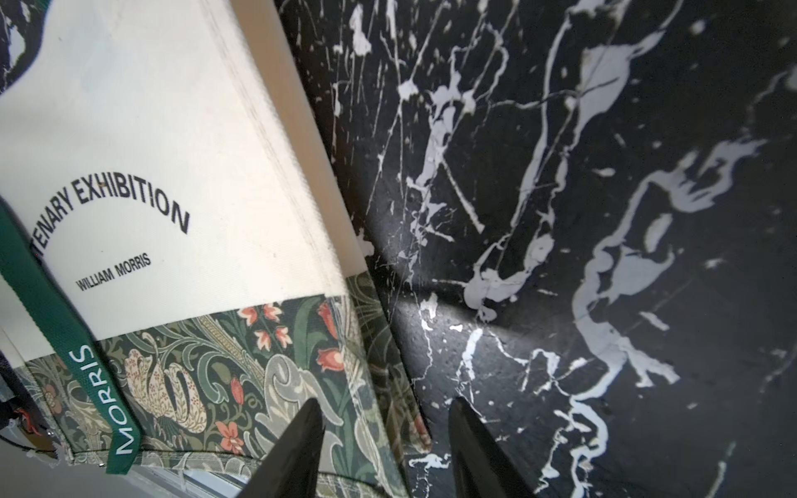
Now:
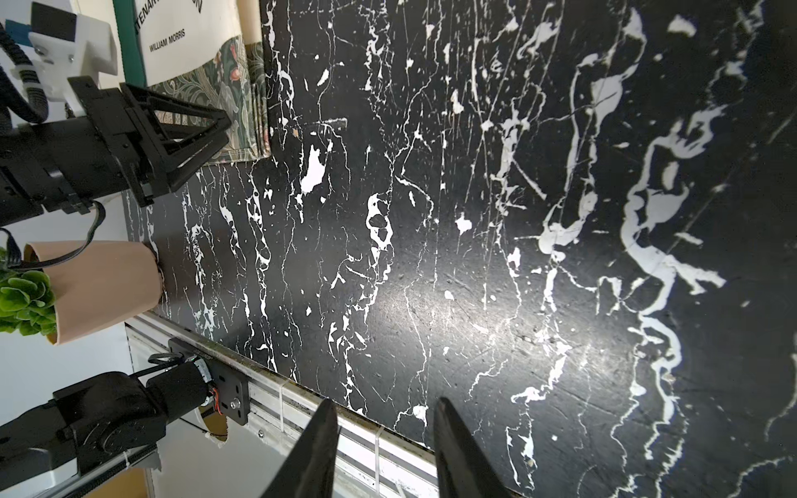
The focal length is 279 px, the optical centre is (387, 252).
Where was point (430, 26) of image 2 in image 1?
out of view
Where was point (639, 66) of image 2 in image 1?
[664, 37]
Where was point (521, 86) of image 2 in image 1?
[471, 28]
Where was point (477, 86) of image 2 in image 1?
[396, 9]
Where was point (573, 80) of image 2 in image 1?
[556, 37]
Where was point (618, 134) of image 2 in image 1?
[604, 152]
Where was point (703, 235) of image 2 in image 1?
[672, 319]
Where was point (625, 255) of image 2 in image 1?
[571, 328]
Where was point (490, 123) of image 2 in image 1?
[412, 88]
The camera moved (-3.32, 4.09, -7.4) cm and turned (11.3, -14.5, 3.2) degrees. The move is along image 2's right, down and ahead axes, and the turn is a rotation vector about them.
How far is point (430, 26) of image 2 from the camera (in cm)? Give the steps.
In image 1: out of view, so can't triangulate
Depth ≈ 19.0 cm
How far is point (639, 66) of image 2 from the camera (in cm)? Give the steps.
In image 1: (664, 37)
Lens distortion: small, but non-square pixels can throw off triangulation
Depth ≈ 14.2 cm
